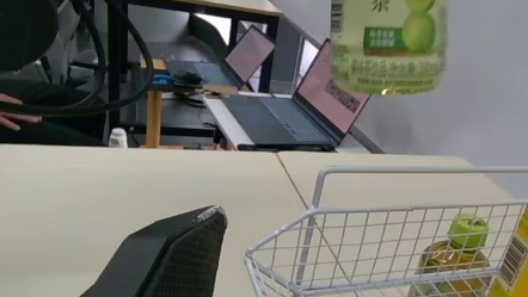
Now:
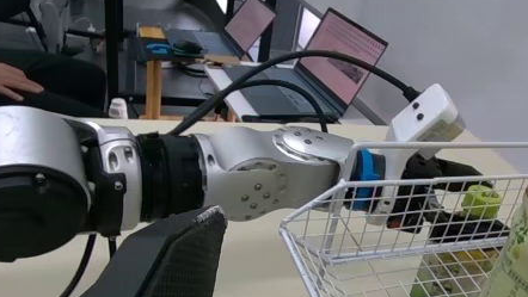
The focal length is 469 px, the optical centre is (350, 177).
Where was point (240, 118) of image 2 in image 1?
[236, 147]
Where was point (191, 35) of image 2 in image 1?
[192, 66]
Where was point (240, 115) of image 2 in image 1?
[236, 144]
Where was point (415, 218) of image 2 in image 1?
moved
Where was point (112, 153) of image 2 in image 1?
moved
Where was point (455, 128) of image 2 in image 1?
moved
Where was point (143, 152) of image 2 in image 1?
moved
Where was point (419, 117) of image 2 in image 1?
moved
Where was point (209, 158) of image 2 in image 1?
moved
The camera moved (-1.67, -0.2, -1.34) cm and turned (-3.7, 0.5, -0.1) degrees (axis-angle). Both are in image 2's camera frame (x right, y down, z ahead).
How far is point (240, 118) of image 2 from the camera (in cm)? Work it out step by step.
Same point in image 1: (236, 147)
Lens distortion: small
With the camera's turn undone = (236, 147) rotated by (3.7, -0.5, 0.1) degrees = (231, 116)
Shift in x = 231 - 240 = -9 px, too small to triangulate
Depth by eye ≈ 100.7 cm
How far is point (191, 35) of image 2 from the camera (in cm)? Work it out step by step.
Same point in image 1: (192, 66)
Lens distortion: small
With the camera's turn undone = (192, 66) rotated by (3.7, -0.5, 0.1) degrees = (185, 33)
Shift in x = 185 - 191 = -6 px, too small to triangulate
Depth by eye ≈ 158.9 cm
